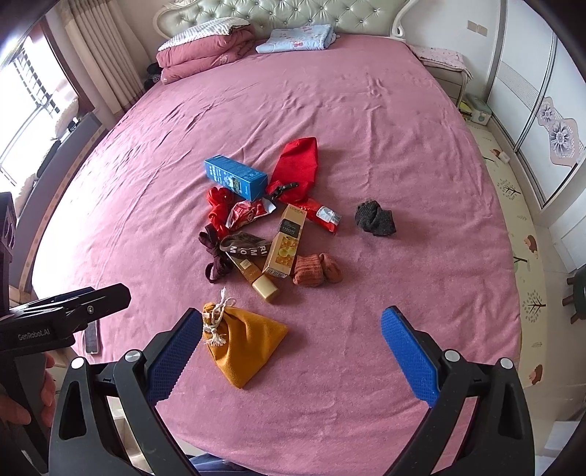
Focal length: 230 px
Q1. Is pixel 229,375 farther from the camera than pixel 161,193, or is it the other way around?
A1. pixel 161,193

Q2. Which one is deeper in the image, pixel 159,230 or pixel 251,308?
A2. pixel 159,230

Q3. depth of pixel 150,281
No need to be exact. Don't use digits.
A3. forty-two centimetres

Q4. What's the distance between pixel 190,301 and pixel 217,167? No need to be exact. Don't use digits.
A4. twenty-nine centimetres

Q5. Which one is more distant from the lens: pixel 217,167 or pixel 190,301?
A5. pixel 217,167

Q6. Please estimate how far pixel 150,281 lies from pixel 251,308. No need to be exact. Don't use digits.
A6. twenty-five centimetres

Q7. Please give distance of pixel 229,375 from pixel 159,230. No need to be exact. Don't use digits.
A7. thirty-seven centimetres

